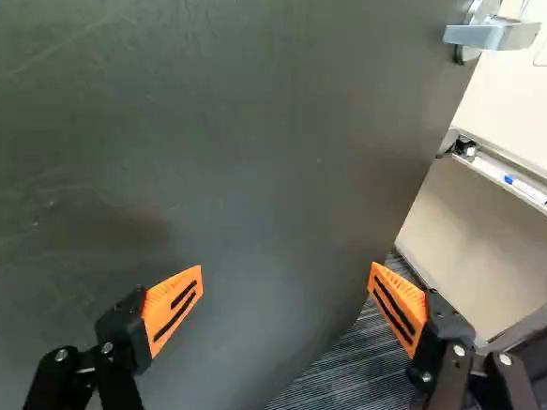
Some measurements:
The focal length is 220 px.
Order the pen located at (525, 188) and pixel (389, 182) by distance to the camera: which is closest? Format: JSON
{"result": "pixel (389, 182)"}
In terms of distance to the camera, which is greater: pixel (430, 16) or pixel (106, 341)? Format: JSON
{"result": "pixel (430, 16)"}
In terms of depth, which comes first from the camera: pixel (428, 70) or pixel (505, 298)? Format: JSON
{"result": "pixel (428, 70)"}
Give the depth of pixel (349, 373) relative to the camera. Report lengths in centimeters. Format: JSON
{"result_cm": 80}
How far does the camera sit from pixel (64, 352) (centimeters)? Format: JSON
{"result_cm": 10}
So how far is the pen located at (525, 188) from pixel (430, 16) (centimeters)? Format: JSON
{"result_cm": 63}
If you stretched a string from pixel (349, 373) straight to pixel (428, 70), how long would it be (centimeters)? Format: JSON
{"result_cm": 97}
